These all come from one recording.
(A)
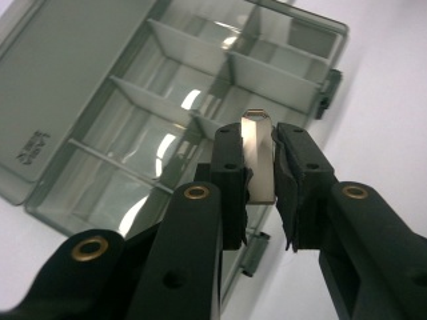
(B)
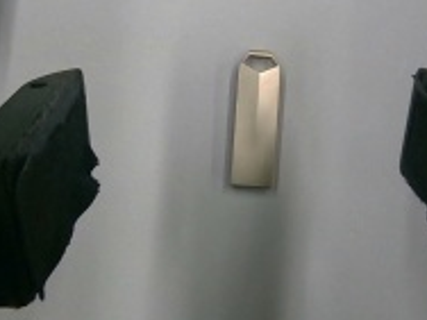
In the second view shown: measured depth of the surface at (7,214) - 6.9 centimeters
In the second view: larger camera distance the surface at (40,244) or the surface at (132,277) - The surface at (132,277)
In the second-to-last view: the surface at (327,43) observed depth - 20.0 centimeters
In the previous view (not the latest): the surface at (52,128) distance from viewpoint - 22.5 centimeters
